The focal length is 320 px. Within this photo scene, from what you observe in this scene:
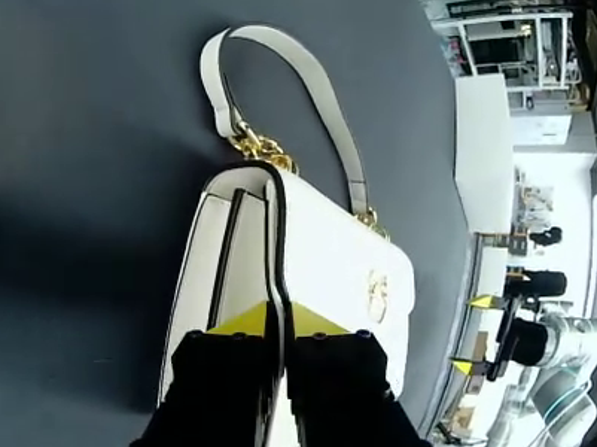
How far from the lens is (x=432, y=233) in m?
0.518

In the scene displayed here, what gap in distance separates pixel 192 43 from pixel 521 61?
415.6cm

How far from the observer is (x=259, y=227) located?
5.00 inches

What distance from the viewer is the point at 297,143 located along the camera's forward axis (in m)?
0.212

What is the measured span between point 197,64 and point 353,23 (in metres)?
0.204

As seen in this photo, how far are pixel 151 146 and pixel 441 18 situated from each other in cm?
393.1

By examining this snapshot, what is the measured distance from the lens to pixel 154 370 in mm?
139

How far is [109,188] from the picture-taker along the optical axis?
11.7 centimetres

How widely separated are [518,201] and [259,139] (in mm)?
5770

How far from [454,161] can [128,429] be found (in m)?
0.750

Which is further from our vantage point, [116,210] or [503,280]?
[503,280]

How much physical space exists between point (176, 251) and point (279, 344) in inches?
3.04

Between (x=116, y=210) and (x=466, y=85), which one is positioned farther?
(x=466, y=85)

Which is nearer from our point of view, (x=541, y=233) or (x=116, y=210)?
(x=116, y=210)

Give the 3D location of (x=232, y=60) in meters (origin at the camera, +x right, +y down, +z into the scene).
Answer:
(-0.037, -0.093, 0.161)

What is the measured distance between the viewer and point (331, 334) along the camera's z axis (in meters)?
0.094

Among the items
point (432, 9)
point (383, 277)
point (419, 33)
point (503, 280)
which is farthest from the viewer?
point (432, 9)

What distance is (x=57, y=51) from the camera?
0.284 ft

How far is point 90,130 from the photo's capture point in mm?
107

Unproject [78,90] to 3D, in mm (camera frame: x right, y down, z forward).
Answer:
(-91, -54, 99)

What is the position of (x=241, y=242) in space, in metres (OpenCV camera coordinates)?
(-0.023, 0.008, 0.126)

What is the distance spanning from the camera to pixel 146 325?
136 millimetres

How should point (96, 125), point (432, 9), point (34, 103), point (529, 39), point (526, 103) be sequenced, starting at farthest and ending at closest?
point (526, 103)
point (432, 9)
point (529, 39)
point (96, 125)
point (34, 103)
